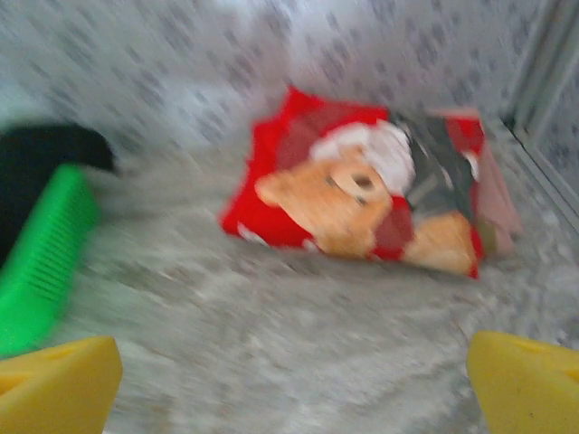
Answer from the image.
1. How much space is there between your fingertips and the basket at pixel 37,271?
About 30.8 cm.
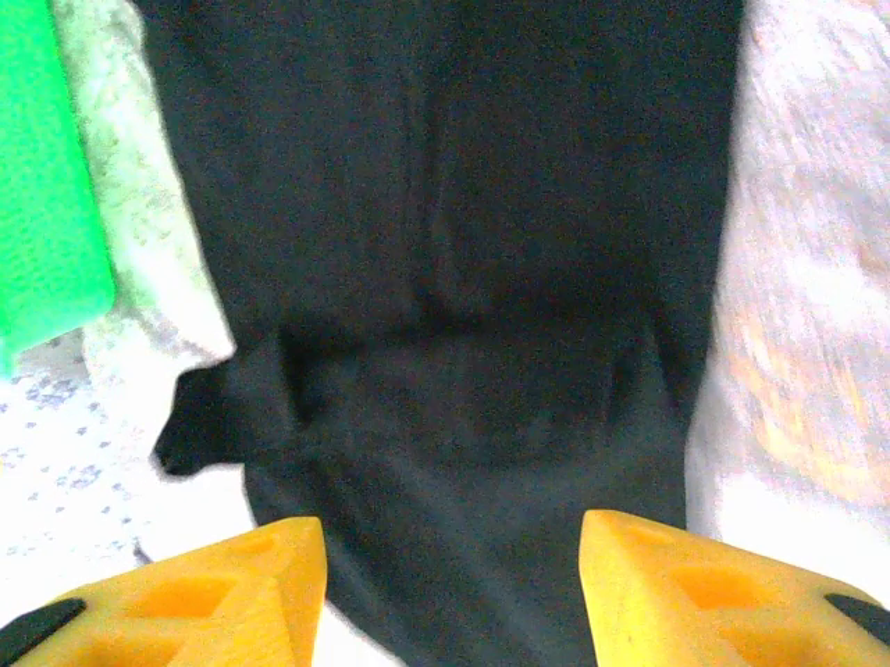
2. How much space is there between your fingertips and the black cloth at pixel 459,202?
About 12.5 cm.
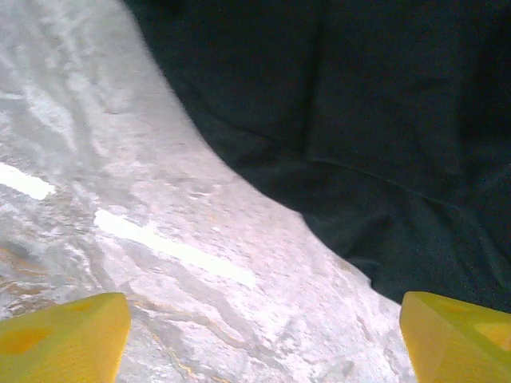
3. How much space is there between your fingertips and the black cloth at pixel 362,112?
About 13.8 cm.
